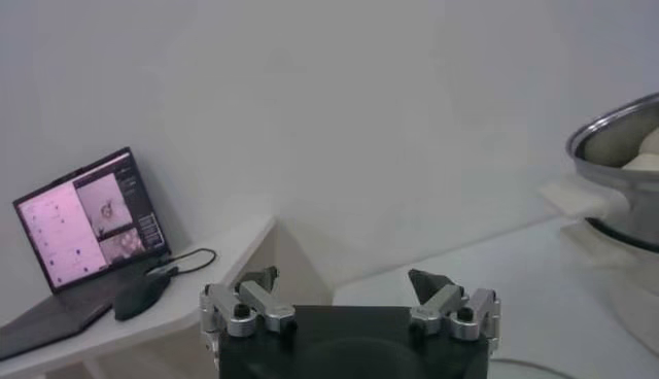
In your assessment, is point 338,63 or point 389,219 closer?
point 338,63

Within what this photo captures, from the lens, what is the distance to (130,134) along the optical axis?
728mm

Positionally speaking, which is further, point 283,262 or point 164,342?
point 164,342

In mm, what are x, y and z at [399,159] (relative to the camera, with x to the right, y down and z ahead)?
(132, -62, 660)

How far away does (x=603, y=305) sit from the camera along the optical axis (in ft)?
1.402

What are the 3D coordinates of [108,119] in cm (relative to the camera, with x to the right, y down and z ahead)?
(-48.2, -15.3, 72.6)

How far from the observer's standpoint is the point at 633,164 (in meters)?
0.333

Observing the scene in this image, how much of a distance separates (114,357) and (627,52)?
1.333 meters

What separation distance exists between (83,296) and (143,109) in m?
0.397

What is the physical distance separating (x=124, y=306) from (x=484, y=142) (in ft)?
2.146

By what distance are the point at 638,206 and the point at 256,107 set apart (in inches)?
23.25

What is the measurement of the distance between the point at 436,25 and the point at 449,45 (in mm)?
42

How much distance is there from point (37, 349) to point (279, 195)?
0.460m

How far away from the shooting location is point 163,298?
0.506 m

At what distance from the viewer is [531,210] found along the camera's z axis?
25.60 inches

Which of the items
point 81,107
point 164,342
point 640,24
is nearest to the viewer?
point 640,24

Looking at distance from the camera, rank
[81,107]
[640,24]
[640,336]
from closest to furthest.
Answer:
[640,336]
[640,24]
[81,107]

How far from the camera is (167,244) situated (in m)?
0.743

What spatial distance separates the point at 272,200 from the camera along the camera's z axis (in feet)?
2.366

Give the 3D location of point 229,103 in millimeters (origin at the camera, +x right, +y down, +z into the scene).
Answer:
(-205, -175, 677)

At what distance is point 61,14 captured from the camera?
2.226 feet

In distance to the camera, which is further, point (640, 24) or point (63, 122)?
point (63, 122)

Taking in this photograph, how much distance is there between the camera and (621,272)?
13.36 inches
